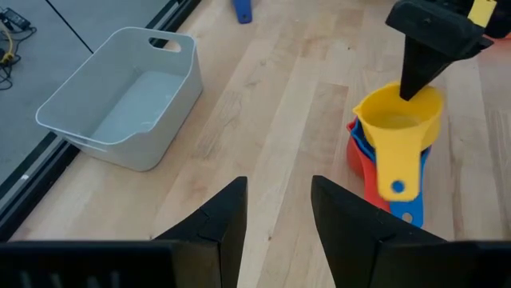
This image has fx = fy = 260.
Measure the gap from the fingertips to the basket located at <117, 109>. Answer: roughly 39.0 cm
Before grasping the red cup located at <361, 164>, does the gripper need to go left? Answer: no
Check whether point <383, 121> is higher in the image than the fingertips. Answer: yes
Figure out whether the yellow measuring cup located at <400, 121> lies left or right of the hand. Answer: right
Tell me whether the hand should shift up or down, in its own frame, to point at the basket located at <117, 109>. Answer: down
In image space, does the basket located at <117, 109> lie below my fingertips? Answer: no
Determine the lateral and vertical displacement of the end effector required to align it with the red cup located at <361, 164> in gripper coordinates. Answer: 10.8 cm to the right, 6.4 cm down
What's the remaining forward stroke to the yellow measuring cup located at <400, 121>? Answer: roughly 18.4 cm
